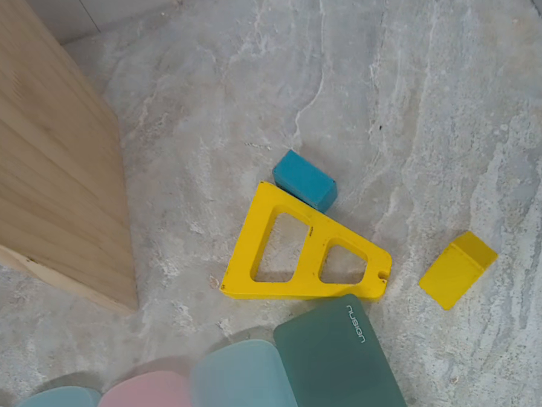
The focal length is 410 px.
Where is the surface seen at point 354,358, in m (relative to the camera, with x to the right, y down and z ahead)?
(0.060, 0.104, 0.276)

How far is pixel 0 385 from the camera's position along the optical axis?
349 mm

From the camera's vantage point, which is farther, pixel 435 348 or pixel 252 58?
pixel 252 58

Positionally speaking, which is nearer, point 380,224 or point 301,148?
point 380,224

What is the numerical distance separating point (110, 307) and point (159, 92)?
0.217 meters

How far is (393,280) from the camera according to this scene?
1.035ft

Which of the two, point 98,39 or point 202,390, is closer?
point 202,390

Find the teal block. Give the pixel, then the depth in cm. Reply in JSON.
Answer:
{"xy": [304, 178], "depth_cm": 34.0}

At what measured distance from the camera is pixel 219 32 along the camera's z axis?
1.519ft

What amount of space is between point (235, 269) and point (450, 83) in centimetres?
24.9

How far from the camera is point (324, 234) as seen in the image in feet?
1.080

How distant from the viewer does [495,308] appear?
0.290 meters

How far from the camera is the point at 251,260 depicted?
0.333 meters

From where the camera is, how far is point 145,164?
16.11 inches

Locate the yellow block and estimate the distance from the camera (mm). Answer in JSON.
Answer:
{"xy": [458, 268], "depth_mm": 288}

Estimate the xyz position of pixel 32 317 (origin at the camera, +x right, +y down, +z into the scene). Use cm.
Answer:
(-21.2, 9.7, 36.7)

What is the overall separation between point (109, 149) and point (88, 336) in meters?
0.158

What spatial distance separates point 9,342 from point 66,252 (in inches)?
6.12

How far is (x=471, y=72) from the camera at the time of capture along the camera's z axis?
0.380 metres
